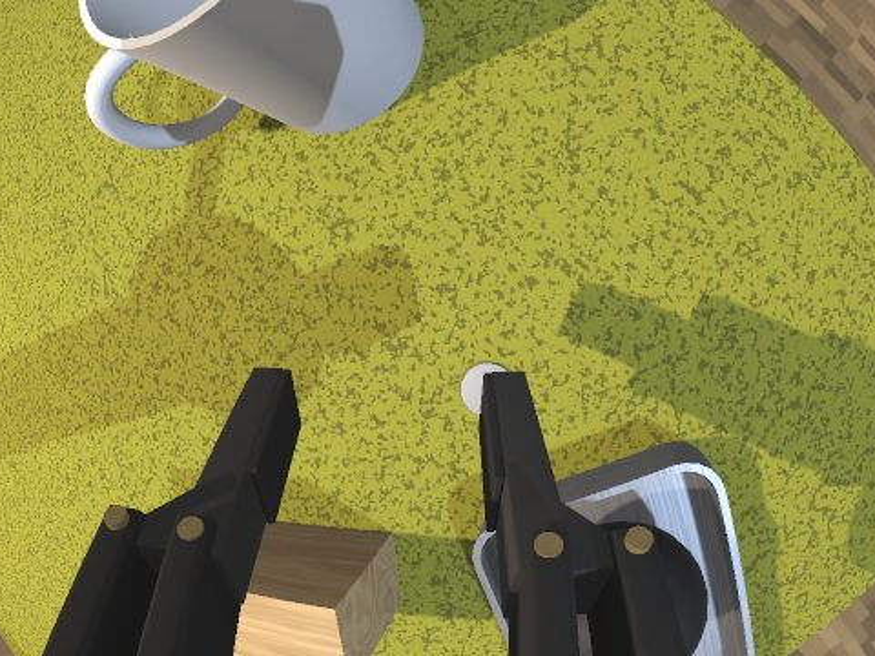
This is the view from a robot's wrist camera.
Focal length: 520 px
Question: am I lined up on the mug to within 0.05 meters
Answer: no

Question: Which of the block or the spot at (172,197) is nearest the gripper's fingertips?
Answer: The nearer one: the block.

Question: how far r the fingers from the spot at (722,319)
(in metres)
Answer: 0.135 meters in a straight line.

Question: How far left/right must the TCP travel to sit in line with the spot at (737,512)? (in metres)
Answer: My estimate is 0.138 meters to the right.

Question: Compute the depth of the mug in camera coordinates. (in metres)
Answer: Around 0.131 meters.

